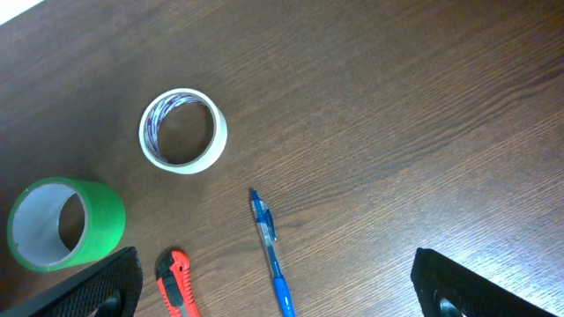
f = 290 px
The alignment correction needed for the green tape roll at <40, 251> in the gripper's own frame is 242mm to the left and 133mm down.
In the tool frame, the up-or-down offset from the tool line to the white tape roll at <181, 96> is 2mm up.
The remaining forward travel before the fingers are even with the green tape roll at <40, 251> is 147mm.
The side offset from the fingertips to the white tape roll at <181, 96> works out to 110mm to the left.
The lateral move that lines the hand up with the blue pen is 18mm to the left.
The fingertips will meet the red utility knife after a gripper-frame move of 109mm to the left, 153mm down and 143mm forward.
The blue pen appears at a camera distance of 292mm.
